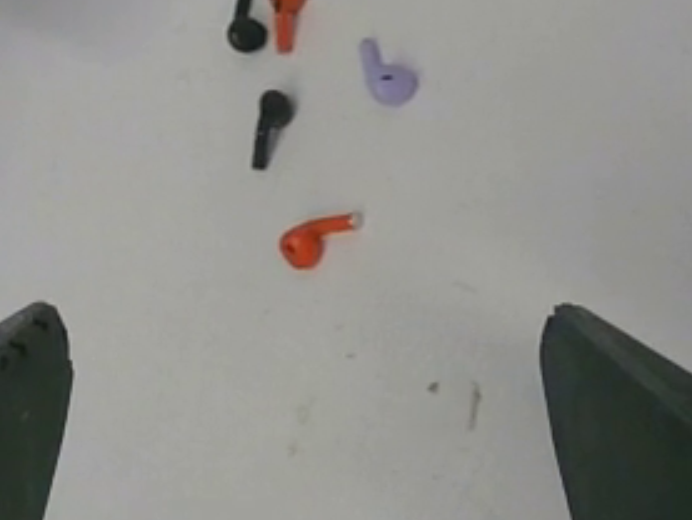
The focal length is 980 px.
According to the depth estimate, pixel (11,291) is 45.7 centimeters from the camera.
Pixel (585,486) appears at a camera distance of 13.1 centimeters.
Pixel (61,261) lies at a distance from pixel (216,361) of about 10.5 centimeters.
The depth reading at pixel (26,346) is 12.6 centimeters.
